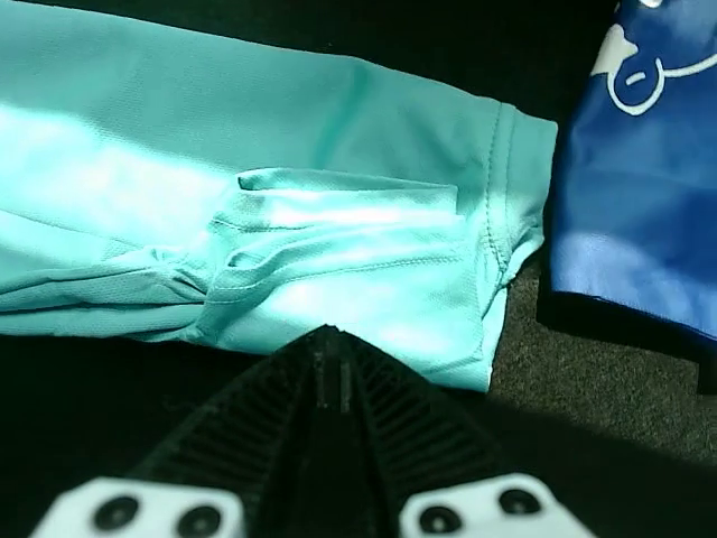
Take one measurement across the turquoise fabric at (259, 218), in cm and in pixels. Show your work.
Real size ≈ 14.2 cm
Edge pixels: (244, 350), (280, 50)
Size in the image = sqrt((280 - 244)^2 + (350 - 50)^2) = 302 px
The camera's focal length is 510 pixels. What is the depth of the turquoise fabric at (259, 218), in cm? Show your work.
Distance = focal length * real size / size in the image = 510 * 14.2 / 302 = 24.0 cm
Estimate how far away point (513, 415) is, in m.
0.259
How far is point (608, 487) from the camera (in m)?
0.259
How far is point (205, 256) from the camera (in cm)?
23.0
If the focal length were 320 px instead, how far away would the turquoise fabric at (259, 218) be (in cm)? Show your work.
Distance = focal length * real size / size in the image = 320 * 14.2 / 302 = 15.0 cm
